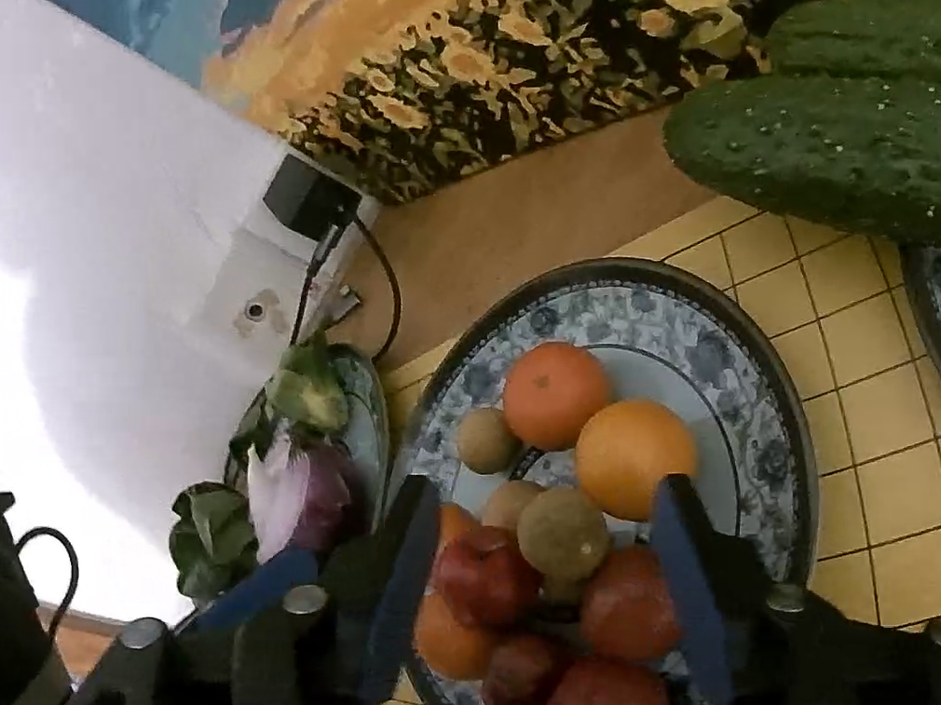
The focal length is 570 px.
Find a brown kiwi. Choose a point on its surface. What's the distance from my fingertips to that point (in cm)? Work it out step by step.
Where the fingertips would meet: at (555, 497), depth ≈ 12.9 cm
Brown kiwi: at (564, 532), depth ≈ 14.1 cm
Forward = object depth − fingertip depth = 14.1 − 12.9 = 1.2 cm
Right of the fingertips ≈ 0.2 cm
Down from the fingertips ≈ 1.3 cm
Total distance = √(forward² + right² + down²) = √(1.2² + 0.2² + 1.3²) = 1.8 cm
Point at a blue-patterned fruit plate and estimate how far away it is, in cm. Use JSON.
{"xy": [764, 387], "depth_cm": 14.4}
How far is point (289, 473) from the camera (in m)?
0.246
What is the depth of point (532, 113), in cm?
26.6
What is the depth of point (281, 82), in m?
0.275
